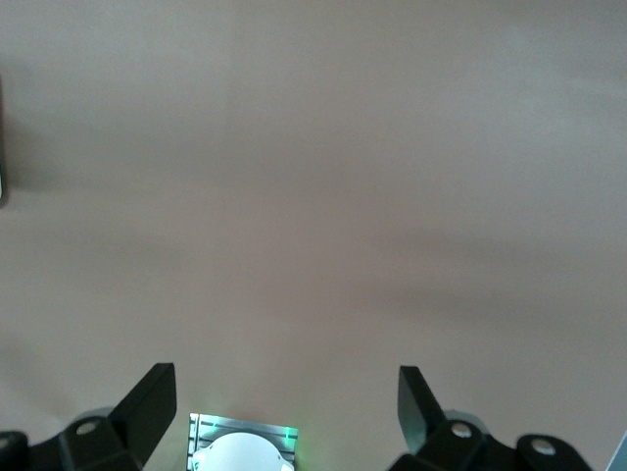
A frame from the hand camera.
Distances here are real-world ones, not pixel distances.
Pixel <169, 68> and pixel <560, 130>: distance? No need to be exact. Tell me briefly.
About 542 mm apart.
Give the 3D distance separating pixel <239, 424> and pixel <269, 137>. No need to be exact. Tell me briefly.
About 502 mm, straight-line.
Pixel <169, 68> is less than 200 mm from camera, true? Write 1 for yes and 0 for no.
0
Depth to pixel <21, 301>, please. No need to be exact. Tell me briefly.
The depth is 615 mm.
